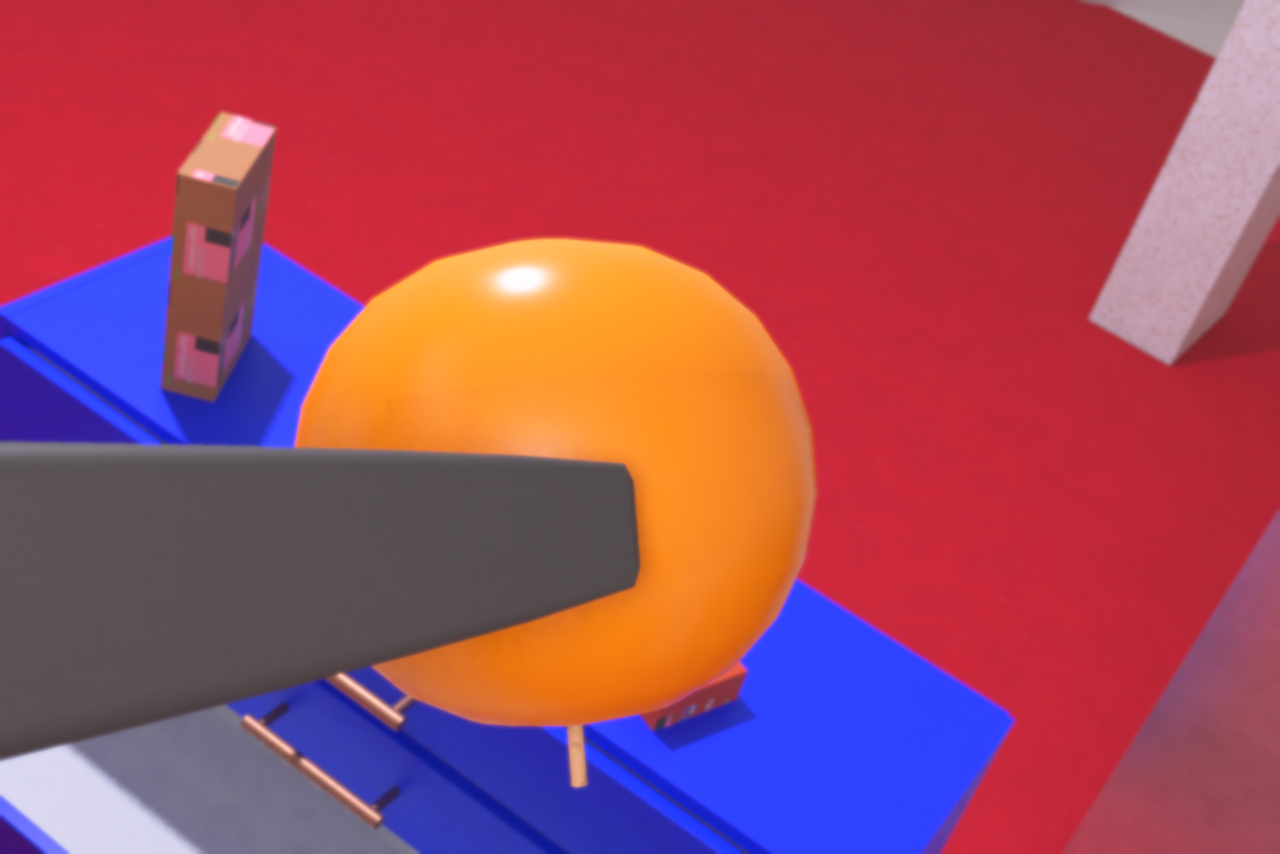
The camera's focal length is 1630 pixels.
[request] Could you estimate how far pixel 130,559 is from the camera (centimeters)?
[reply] 17
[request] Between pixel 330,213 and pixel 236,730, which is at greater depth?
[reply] pixel 330,213
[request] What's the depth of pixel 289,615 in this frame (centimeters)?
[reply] 18
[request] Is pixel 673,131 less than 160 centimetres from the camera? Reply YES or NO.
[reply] NO.
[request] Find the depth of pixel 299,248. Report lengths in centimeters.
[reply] 231
